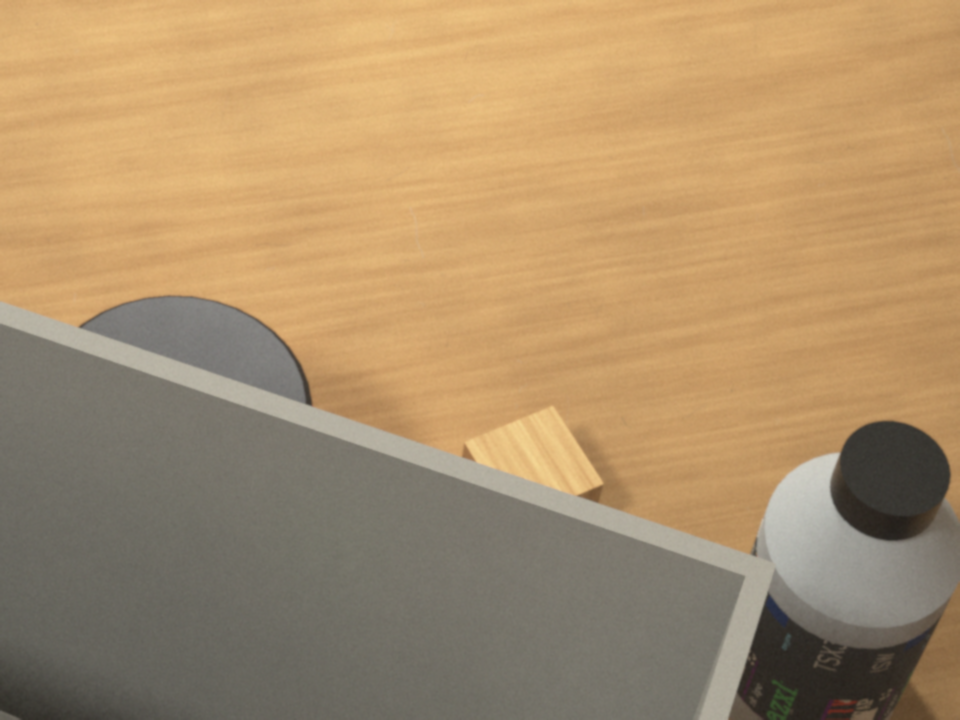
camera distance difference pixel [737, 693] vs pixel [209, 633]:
115 mm
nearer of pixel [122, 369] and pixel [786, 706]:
Pixel [122, 369]
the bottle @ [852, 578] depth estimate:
697 mm
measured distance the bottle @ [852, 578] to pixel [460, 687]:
127 mm
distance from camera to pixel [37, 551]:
645 mm
